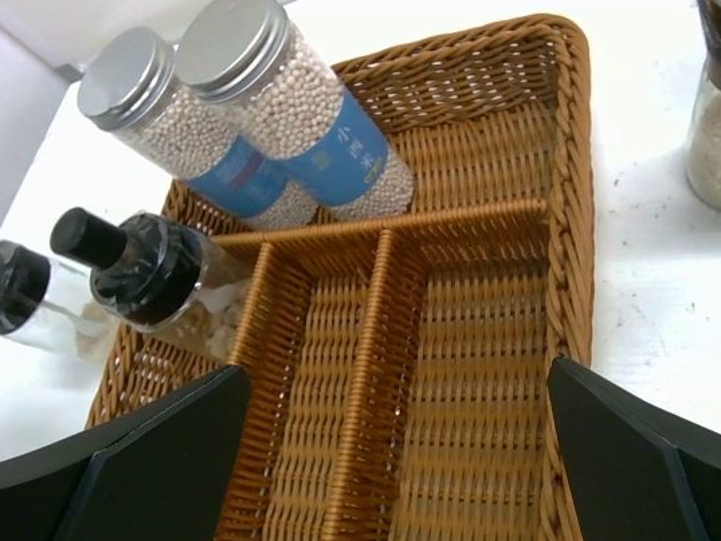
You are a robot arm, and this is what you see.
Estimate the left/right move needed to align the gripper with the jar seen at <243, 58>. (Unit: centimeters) Best guess: 6.8 cm left.
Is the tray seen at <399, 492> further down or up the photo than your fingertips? The tray seen at <399, 492> is further down in the photo.
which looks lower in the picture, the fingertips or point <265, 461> Point <265, 461> is lower in the picture.
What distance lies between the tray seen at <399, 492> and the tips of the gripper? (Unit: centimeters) About 14.9 cm straight-line.
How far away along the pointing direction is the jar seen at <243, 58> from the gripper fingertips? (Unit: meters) Approximately 0.146 m.
